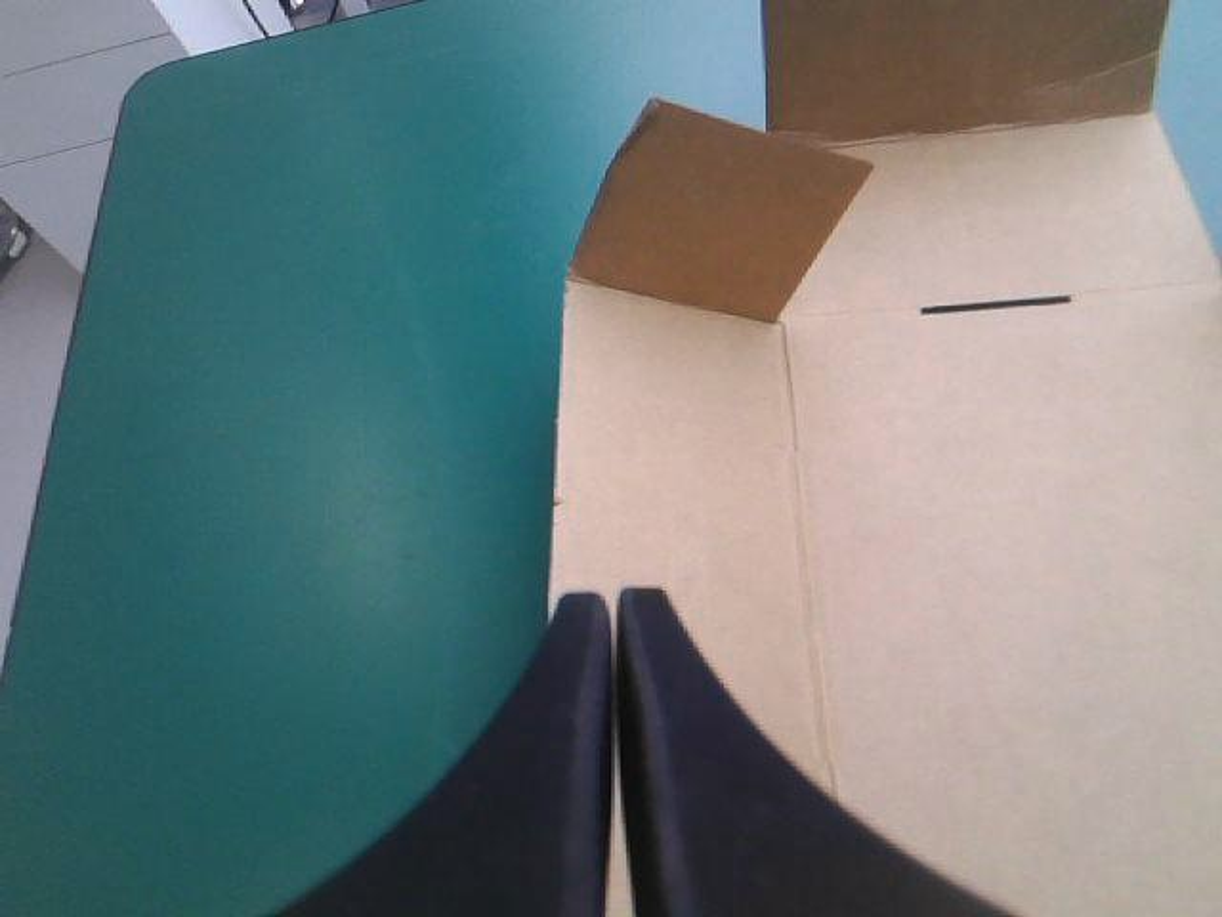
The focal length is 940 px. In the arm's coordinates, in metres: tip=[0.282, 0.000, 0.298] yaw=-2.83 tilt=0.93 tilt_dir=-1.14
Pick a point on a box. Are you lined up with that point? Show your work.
Box: at (986, 495)
Where the gripper would land, going straight down: (729, 867)
Offset right in the picture ≈ 0.109 m
Offset up in the picture ≈ 0.122 m
Picture right, in the arm's axes = (cos(yaw), sin(yaw)) = (cos(-2.83), sin(-2.83)) = (-0.952, -0.307)
Picture up, in the arm's axes = (-sin(yaw), cos(yaw)) = (0.307, -0.952)
Move = offset right * picture right + offset up * picture up = 0.109 * (-0.952, -0.307) + 0.122 * (0.307, -0.952) = (-0.066, -0.150) m
Goal = tip + move = (0.282, 0.000) + (-0.066, -0.150) = (0.216, -0.150) m
Distance to move = sqrt((-0.066)^2 + (-0.150)^2) = 0.164 m
Lined up (within 0.02 m)? 0.164 >= 0.02, so no
